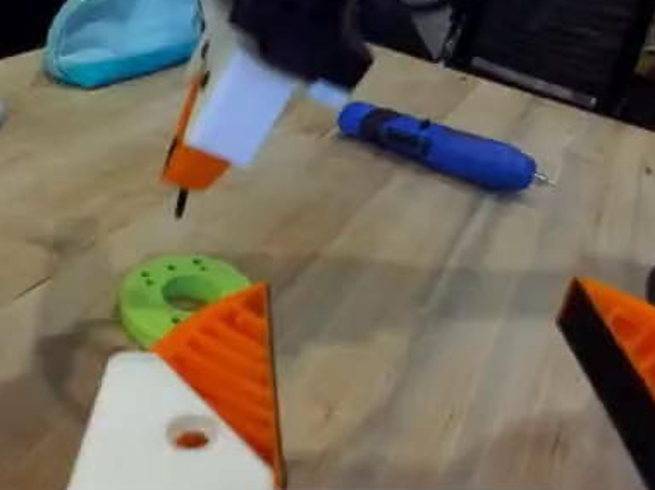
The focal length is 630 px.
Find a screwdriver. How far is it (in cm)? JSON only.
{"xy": [489, 164], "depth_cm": 60.4}
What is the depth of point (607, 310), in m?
0.168
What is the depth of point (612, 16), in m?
1.535
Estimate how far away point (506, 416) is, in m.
0.386
